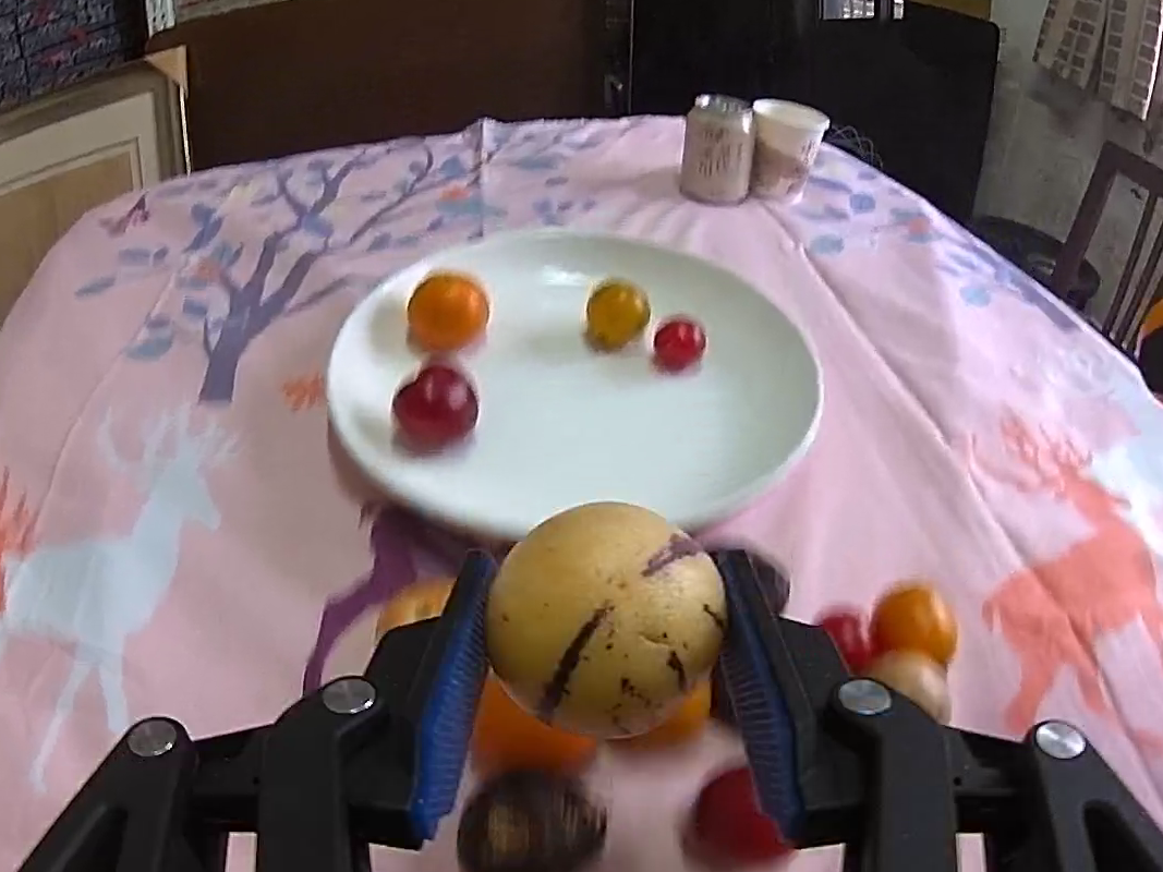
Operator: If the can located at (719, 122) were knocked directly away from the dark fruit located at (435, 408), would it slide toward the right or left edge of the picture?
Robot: Right
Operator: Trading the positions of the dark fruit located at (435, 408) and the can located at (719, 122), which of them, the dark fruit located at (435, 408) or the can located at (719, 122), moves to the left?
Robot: The can
